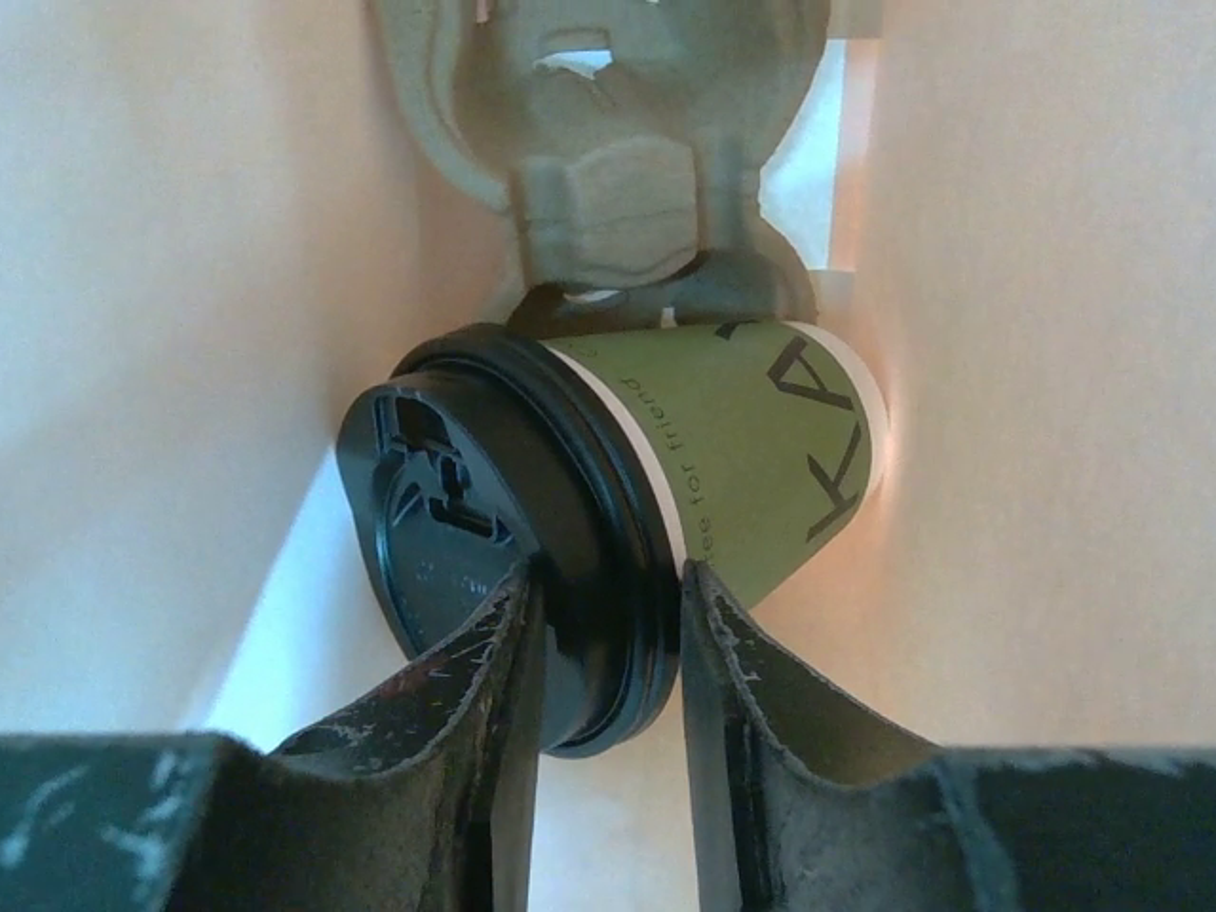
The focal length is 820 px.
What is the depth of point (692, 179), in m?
0.208
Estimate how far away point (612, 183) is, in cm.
20.5
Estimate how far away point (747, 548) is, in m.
0.164
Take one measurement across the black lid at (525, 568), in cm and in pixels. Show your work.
True size ~ 8.4 cm
Edge pixels: (428, 342), (603, 749)
Size in the image = sqrt((603 - 428)**2 + (749 - 342)**2) = 443 px
